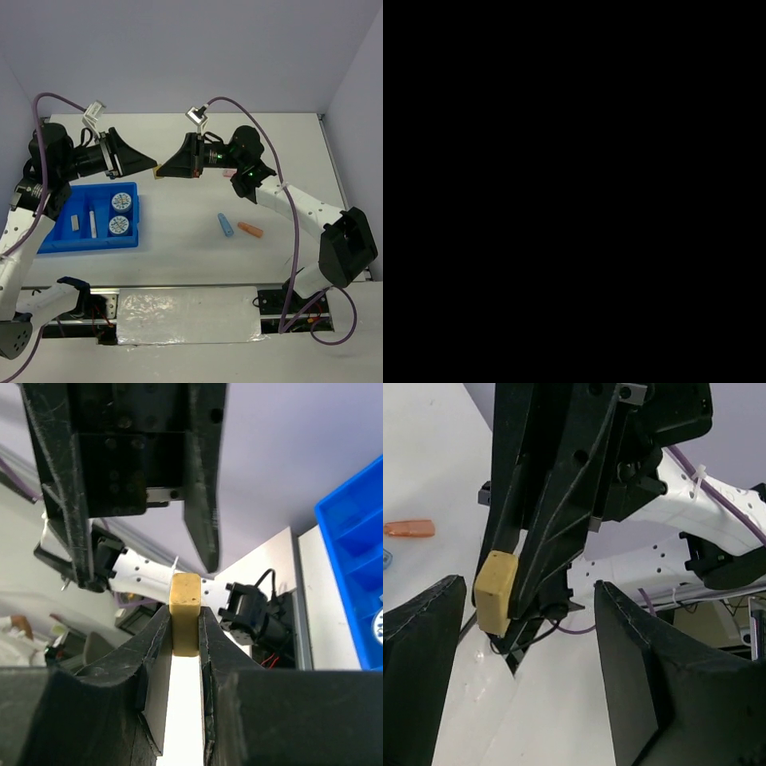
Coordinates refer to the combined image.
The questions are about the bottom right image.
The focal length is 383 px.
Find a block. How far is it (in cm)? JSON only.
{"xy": [495, 593], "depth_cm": 16.0}
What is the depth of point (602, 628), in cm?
12.5
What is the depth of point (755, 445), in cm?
68.0
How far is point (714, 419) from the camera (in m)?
0.680
